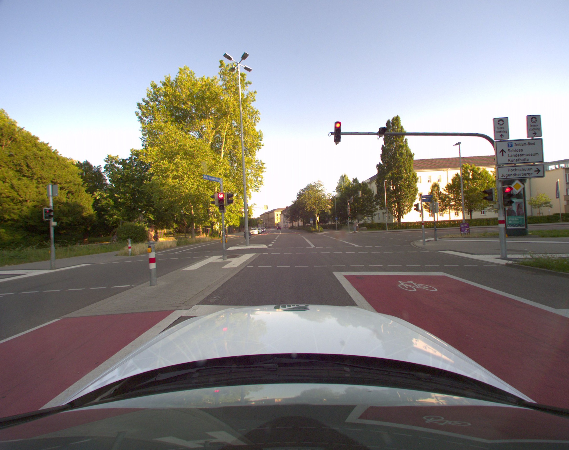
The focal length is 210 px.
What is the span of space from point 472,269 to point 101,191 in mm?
53649

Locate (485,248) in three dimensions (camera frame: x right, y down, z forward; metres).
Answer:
(10.59, 1.32, 11.46)

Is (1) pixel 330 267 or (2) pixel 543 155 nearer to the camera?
(1) pixel 330 267

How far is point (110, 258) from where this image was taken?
14.5m

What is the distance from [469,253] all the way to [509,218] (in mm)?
11232

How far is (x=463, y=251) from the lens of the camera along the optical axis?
11.0 meters

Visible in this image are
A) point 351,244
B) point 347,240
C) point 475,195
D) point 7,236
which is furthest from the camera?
point 475,195

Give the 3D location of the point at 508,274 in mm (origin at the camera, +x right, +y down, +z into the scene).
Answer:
(6550, 1499, 6340)

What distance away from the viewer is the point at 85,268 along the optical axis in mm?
10762

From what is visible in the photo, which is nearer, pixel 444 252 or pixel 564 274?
pixel 564 274

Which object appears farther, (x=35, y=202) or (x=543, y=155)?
(x=35, y=202)

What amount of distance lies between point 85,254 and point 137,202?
28.6 metres

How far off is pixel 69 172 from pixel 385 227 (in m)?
48.7

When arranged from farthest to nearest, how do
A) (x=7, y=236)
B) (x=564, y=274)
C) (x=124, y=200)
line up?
(x=124, y=200) → (x=7, y=236) → (x=564, y=274)

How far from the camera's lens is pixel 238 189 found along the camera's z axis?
39.7 metres

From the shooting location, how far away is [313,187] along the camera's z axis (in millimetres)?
43332

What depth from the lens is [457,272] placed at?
268 inches

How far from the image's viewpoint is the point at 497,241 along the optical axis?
1433 centimetres

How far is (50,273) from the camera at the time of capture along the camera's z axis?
1019 cm

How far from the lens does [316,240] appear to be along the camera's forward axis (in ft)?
68.2

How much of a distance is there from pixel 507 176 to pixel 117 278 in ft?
51.5

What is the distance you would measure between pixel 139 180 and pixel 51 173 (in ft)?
46.4

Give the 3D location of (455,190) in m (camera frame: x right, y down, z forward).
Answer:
(32.01, -6.35, 40.86)
